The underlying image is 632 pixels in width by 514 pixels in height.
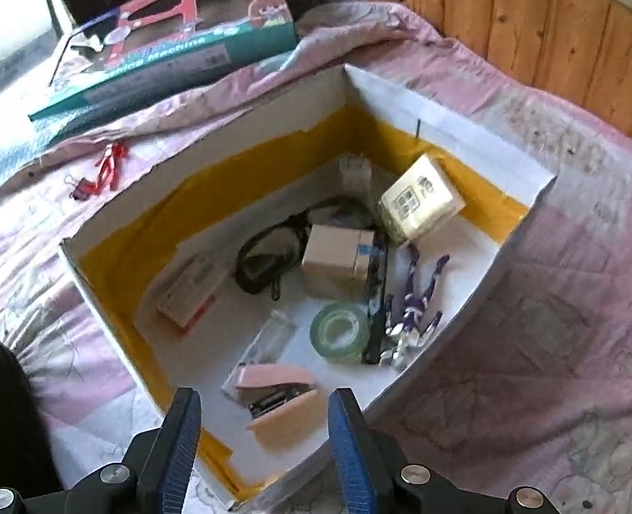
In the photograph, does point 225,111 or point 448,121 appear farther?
point 225,111

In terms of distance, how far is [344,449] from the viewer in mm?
95

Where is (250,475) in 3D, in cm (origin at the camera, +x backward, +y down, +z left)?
(-25.9, 16.1, 4.5)

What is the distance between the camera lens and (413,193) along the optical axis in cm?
34.6

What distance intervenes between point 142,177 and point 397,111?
0.23 metres

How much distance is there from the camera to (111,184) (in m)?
0.46

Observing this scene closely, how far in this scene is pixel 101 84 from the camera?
0.54 metres

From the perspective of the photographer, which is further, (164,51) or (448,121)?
(164,51)

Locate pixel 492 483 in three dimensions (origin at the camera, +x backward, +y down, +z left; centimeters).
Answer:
(-24.4, 16.5, -14.1)

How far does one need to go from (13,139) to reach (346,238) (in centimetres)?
62.6

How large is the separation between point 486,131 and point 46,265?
0.48m

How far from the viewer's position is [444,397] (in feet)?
0.95

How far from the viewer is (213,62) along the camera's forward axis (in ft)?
1.86

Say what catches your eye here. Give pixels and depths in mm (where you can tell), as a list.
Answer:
- cream packet (422, 204): 339 mm
- small red-and-white carton (187, 288): 344 mm
- clear plastic packet (265, 346)
- green tape roll (339, 330): 321 mm
- pink stapler (278, 397): 273 mm
- brown cardboard box (335, 259): 314 mm

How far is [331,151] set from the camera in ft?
1.40

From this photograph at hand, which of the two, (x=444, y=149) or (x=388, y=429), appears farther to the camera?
(x=444, y=149)

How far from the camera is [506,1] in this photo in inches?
18.92

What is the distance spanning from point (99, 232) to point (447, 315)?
0.966 feet
